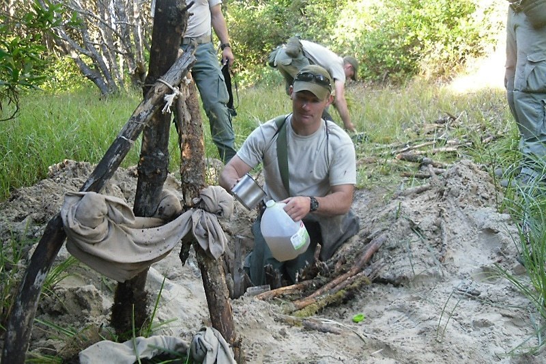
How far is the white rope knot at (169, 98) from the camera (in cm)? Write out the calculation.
Edge pixels: (164, 80), (168, 113)
Actual size ~ 13.0 cm
Size in the image = sqrt((168 - 164)**2 + (113 - 80)**2) = 33 px
Focal length ~ 570 px
Depth = focal length * actual size / size in the image = 570 * 13.0 / 33 = 224.5 cm
